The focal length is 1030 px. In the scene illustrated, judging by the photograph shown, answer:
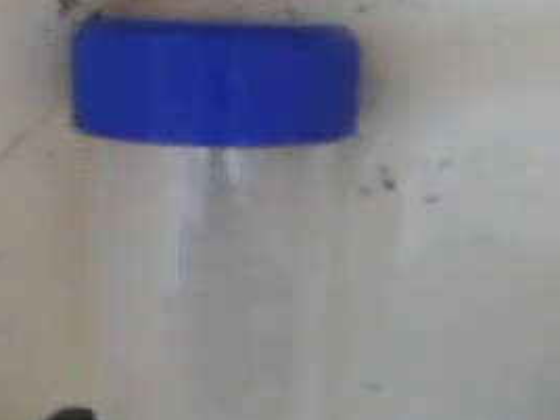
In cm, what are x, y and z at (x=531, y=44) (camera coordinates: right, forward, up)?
(2.9, 11.7, 1.9)

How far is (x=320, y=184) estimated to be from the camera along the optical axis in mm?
125

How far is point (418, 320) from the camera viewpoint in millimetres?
126

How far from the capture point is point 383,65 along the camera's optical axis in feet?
0.400

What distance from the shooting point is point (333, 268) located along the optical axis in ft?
0.418

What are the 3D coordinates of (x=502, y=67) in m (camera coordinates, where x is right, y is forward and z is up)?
(0.026, 0.118, 0.017)

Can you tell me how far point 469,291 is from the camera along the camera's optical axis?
123 millimetres

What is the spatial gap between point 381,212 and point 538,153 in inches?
0.79

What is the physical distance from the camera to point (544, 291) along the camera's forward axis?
4.75 inches

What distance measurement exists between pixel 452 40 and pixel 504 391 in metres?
0.043

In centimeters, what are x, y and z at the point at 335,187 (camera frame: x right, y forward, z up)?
(0.7, 12.6, 0.3)

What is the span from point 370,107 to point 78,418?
0.049 meters

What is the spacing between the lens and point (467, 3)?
0.118 m

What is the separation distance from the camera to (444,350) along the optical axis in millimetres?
125

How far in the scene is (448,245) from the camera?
0.404 ft

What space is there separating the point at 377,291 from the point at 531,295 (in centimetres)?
1.9
